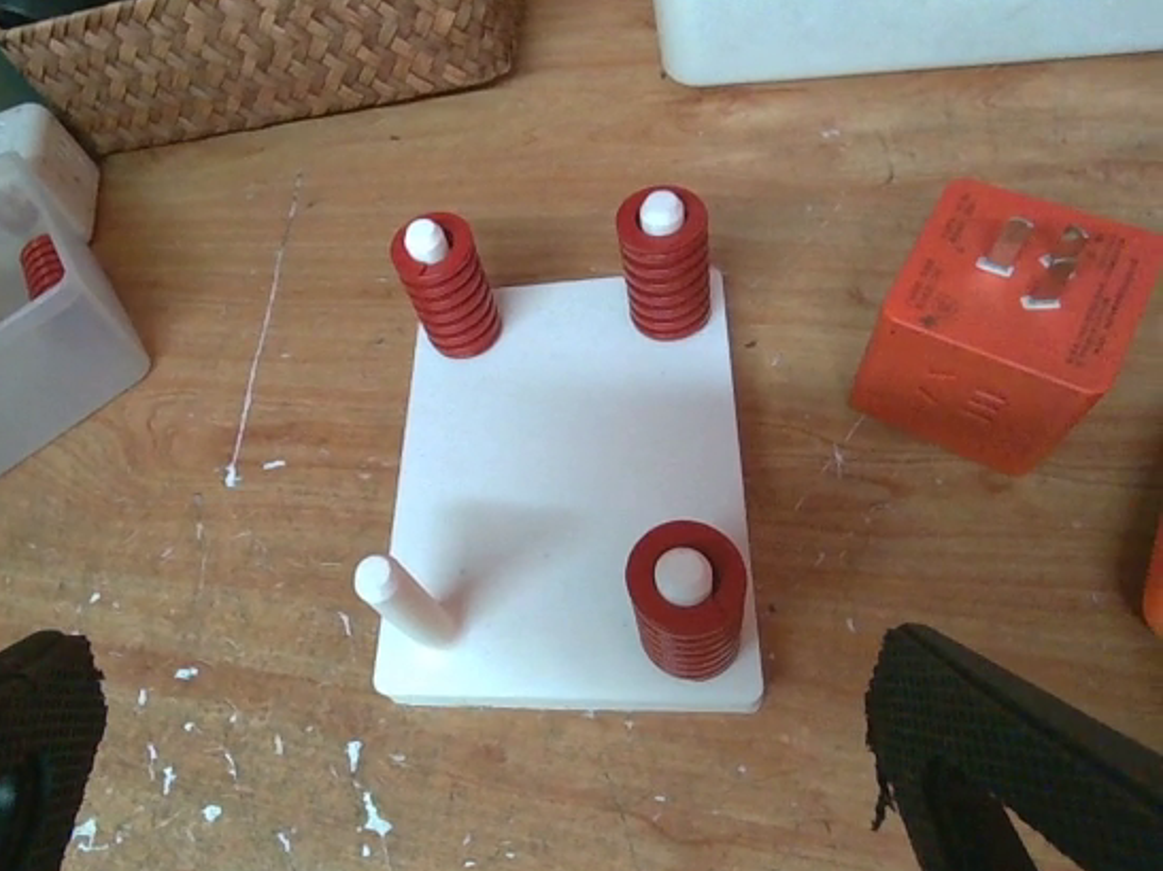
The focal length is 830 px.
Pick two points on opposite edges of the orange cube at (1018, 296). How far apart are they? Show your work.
True size ~ 8.1 cm
Opposite edges: (952, 450), (1058, 204)
Apparent size = sqrt((1058 - 952)**2 + (450 - 204)**2) = 268 px
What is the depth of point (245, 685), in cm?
29.2
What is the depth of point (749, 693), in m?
0.237
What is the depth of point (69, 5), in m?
0.409
